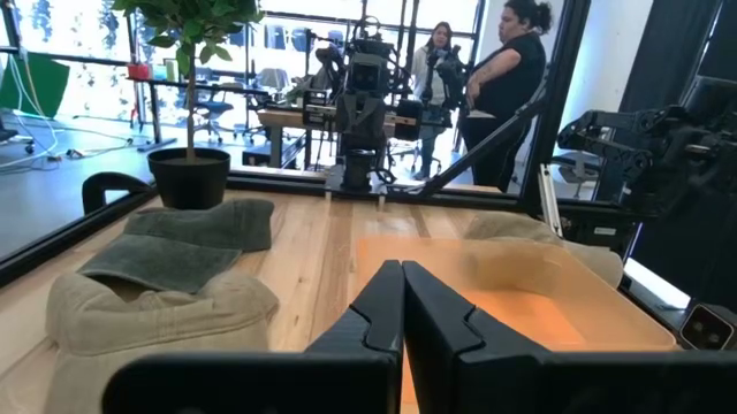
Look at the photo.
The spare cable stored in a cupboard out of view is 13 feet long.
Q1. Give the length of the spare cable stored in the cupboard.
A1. The spare cable is 13 feet long.

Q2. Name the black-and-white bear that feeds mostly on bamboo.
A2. The giant panda

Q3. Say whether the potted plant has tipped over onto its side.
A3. No, the potted plant is standing upright.

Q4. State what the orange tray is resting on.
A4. The orange tray is resting on a wooden tabletop.

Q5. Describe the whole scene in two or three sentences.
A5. A black gripper reaches over a wooden tabletop holding an orange tray and some tan and dark grey-green fabric items. A potted plant and black robotic equipment stand around the table. Behind them, two people stand in a bright room with large windows, desks and chairs.

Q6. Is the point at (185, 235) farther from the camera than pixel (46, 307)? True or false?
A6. true

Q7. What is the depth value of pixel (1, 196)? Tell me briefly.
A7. Pixel (1, 196) sits about 261 cm away.

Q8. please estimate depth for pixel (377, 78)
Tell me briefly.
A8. Depth: 56 cm.

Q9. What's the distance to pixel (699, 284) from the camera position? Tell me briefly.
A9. Close to 196 cm.

